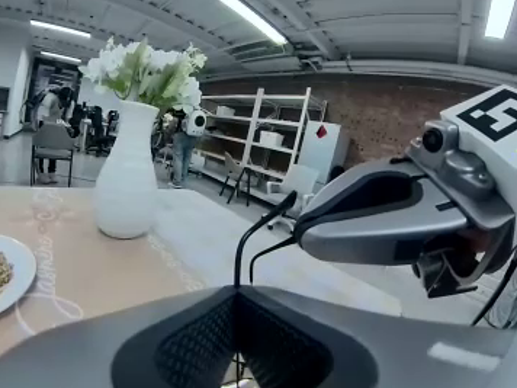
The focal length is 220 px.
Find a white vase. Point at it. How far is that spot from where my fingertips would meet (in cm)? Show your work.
Where the fingertips would meet: at (247, 278), depth ≈ 11.0 cm
White vase: at (127, 183), depth ≈ 29.3 cm
Ahead = object depth - fingertip depth = 29.3 - 11.0 = 18.3 cm
Right of the fingertips ≈ -15.8 cm
Down from the fingertips ≈ -4.5 cm
Distance = sqrt(ahead^2 + right^2 + down^2) = sqrt(18.3^2 + (-15.8)^2 + (-4.5)^2) = 24.6 cm
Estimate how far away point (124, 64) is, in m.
0.27
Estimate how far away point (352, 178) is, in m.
0.16
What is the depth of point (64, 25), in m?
3.25
